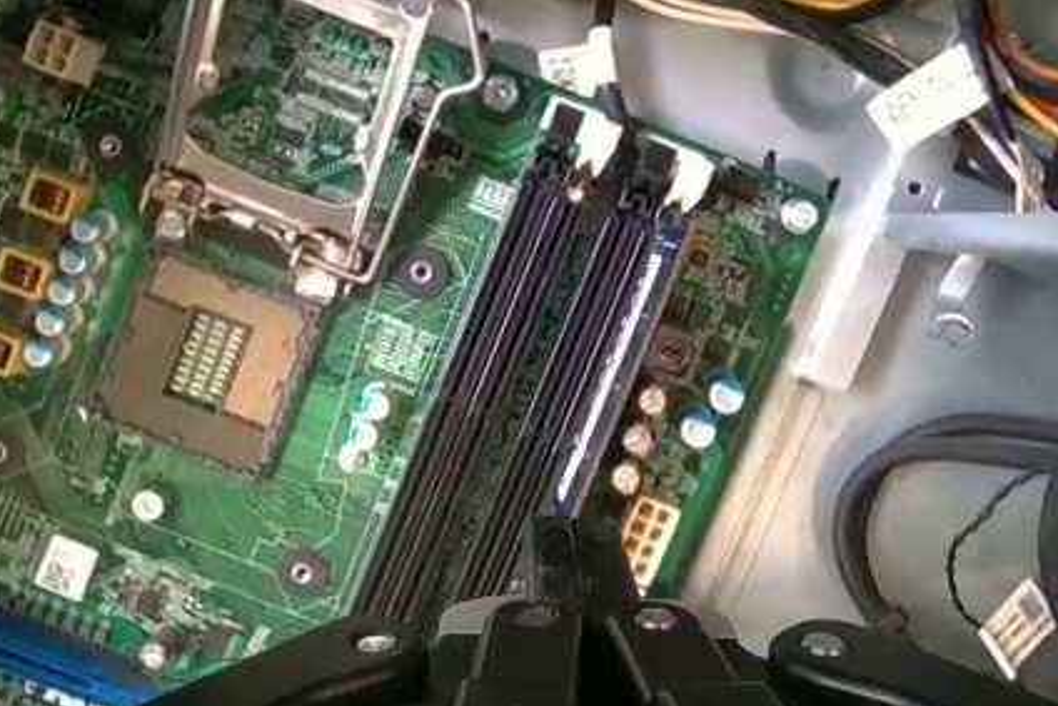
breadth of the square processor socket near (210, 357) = 4 cm.
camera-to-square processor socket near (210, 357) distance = 22 cm.
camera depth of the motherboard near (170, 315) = 22 cm.
